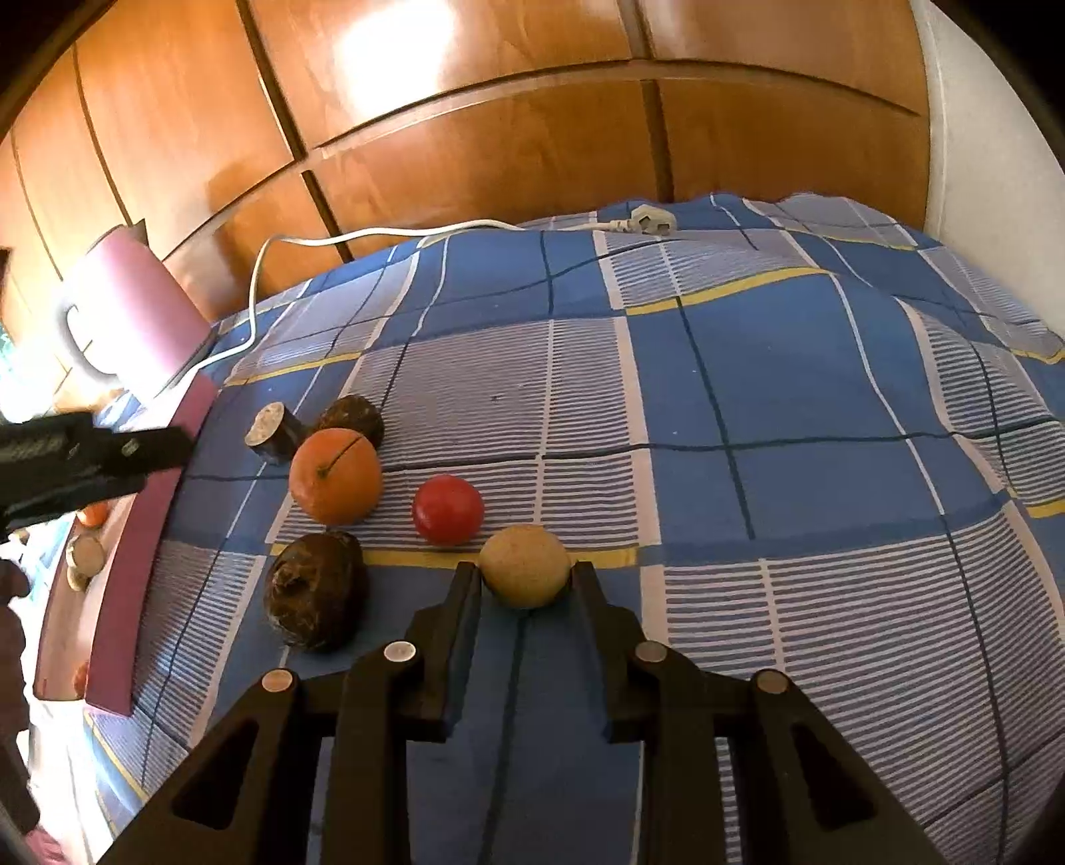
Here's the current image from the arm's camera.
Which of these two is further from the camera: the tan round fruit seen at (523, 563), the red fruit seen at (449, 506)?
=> Given the tan round fruit seen at (523, 563) and the red fruit seen at (449, 506), the farther one from the lens is the red fruit.
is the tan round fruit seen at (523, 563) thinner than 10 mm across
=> nope
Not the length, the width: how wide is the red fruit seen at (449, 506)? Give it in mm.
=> Side to side, the width of the red fruit seen at (449, 506) is about 25 mm.
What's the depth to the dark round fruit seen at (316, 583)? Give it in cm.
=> The depth of the dark round fruit seen at (316, 583) is 12.0 cm.
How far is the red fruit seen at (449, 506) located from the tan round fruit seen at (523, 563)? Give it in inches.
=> Straight-line distance, the red fruit seen at (449, 506) to the tan round fruit seen at (523, 563): 1.4 in.
